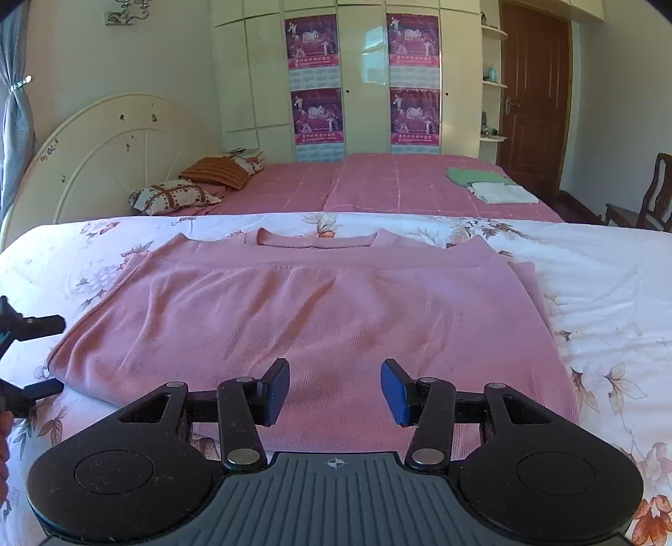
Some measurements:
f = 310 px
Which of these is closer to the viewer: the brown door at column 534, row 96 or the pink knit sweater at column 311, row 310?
The pink knit sweater is nearer.
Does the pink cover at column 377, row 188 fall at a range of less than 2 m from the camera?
Yes.
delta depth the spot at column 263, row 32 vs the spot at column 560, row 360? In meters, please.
1.5 m.
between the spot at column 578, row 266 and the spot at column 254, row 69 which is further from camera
The spot at column 254, row 69 is deeper.
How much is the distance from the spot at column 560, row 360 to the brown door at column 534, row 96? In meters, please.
3.1 m or so.
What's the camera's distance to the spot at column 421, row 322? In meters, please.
Depth: 0.3 m.
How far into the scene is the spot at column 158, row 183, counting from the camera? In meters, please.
Close to 1.4 m.
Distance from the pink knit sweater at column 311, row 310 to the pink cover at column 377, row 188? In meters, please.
That's roughly 1.1 m.
